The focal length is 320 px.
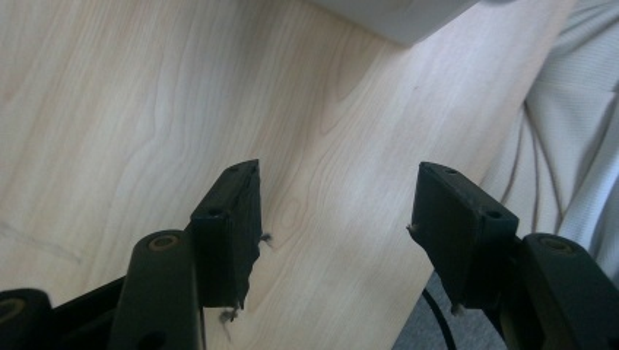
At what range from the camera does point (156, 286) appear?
5.7 centimetres

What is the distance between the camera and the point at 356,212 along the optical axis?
0.248m

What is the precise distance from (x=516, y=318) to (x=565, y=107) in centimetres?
29.0

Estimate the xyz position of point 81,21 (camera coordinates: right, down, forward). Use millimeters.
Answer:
(-167, -113, 230)

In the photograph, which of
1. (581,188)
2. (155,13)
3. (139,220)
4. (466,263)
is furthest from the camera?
(581,188)

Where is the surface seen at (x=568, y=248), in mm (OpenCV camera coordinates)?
(55, 15, 66)

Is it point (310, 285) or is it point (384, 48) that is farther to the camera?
point (310, 285)

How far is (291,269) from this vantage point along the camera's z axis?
254 millimetres

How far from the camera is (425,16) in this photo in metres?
0.187

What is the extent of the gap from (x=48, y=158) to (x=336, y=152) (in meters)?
0.222

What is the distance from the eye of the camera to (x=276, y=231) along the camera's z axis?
0.820 ft

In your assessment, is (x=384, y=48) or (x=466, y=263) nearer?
(x=466, y=263)

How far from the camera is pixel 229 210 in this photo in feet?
0.245

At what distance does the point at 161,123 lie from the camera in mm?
240

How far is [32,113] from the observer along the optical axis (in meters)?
0.239

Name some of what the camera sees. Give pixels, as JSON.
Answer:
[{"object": "box", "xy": [397, 15]}]

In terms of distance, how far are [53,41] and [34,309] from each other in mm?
259

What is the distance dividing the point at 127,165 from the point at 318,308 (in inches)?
7.44
